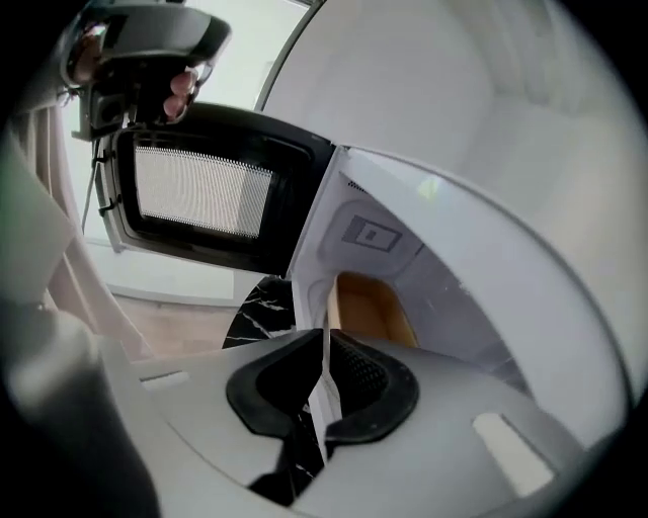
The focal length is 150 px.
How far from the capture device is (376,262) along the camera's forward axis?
1.142 feet

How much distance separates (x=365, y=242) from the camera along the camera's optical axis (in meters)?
0.30

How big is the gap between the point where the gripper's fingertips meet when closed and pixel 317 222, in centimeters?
15.6

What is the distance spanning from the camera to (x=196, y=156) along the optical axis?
0.14 metres

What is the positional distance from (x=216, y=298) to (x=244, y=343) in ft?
2.63

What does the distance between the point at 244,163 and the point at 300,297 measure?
0.679ft

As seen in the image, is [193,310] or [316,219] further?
[193,310]

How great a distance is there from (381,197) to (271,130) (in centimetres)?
14.3

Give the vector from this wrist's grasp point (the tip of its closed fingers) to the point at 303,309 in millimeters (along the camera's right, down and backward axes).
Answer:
(-25, 25, -113)

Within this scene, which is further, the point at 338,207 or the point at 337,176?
the point at 338,207

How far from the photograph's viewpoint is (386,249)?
0.33m

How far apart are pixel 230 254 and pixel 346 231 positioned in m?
0.21

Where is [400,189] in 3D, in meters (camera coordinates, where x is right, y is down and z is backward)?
(0.048, -0.043, -0.087)

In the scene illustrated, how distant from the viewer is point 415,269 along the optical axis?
0.34 metres

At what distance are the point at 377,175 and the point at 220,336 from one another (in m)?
1.00

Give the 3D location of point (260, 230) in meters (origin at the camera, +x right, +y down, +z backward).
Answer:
(-0.102, -0.042, -0.230)

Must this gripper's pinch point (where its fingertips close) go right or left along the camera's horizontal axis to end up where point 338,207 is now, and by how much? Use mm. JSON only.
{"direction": "right", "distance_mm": 27}

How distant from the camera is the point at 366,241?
30.0 cm

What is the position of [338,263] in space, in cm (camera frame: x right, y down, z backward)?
(2.9, 1.4, -31.3)

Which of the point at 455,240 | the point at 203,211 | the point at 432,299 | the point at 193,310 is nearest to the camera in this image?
the point at 455,240

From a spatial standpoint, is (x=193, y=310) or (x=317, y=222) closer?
(x=317, y=222)

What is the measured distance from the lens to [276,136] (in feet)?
0.46

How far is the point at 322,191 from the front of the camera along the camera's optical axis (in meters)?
0.20

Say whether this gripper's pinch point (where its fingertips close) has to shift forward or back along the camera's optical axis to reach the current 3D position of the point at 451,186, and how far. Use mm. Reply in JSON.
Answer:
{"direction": "back", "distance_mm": 50}

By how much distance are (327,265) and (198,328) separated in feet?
2.94

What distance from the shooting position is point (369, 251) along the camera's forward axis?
0.32 meters

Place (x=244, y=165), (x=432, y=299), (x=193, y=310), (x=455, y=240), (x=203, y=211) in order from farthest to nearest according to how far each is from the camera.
(x=193, y=310) → (x=432, y=299) → (x=203, y=211) → (x=244, y=165) → (x=455, y=240)
